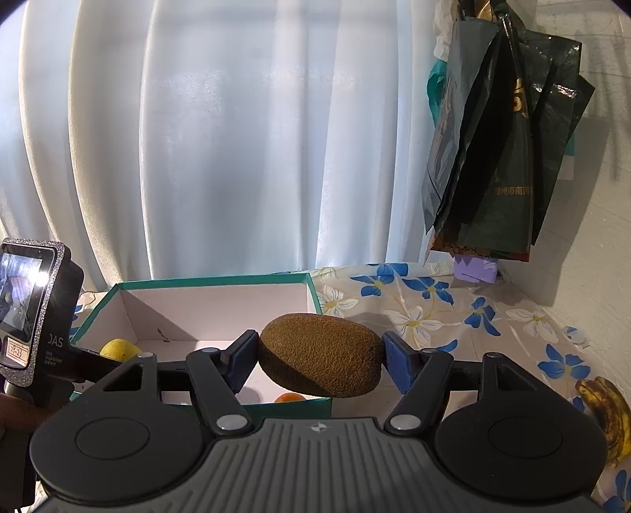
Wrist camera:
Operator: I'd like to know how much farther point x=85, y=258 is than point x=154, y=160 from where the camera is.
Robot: approx. 0.082 m
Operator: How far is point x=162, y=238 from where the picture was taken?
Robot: approx. 0.496 m
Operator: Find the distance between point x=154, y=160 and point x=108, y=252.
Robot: approx. 0.210 m
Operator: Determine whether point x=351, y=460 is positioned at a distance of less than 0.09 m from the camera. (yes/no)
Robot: yes
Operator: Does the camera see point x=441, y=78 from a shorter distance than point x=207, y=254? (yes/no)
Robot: yes
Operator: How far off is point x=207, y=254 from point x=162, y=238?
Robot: approx. 0.096 m
